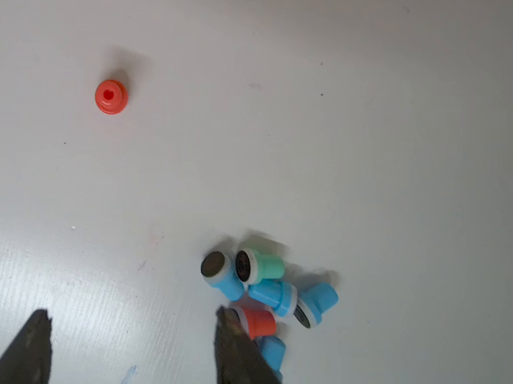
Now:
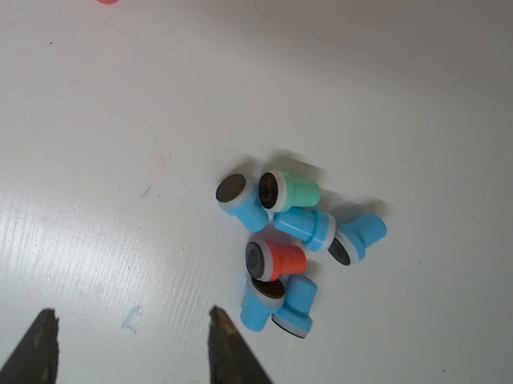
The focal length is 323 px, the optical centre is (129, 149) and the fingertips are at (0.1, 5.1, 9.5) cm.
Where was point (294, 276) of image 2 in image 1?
[266, 337]
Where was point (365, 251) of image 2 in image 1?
[321, 316]
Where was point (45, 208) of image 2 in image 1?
[55, 280]
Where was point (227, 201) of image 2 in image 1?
[211, 276]
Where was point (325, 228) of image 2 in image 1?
[289, 297]
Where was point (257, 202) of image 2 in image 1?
[235, 276]
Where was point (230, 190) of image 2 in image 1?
[213, 267]
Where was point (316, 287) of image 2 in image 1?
[284, 346]
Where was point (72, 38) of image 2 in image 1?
[83, 141]
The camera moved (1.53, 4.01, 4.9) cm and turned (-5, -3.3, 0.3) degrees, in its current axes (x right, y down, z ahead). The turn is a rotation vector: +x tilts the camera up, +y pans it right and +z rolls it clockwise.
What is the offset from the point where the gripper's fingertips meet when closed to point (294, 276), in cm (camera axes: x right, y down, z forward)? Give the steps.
In image 1: (266, 337)
Lens distortion: small, but non-square pixels can throw off triangulation
Depth ≈ 23.5 cm
Right of the camera ≈ 12.0 cm
Down from the camera ≈ 8.7 cm
From the fingertips = (right, down, depth) - fingertips = (12.0, 8.7, 23.5) - (0.1, 5.1, 9.5) = (11.9, 3.6, 14.0) cm
Between the fingers? no
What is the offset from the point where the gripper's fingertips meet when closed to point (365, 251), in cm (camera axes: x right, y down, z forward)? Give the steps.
In image 1: (321, 316)
Lens distortion: small, but non-square pixels can throw off triangulation
Depth ≈ 21.5 cm
Right of the camera ≈ 15.7 cm
Down from the camera ≈ 6.4 cm
From the fingertips = (right, down, depth) - fingertips = (15.7, 6.4, 21.5) - (0.1, 5.1, 9.5) = (15.6, 1.3, 12.0) cm
Between the fingers? no
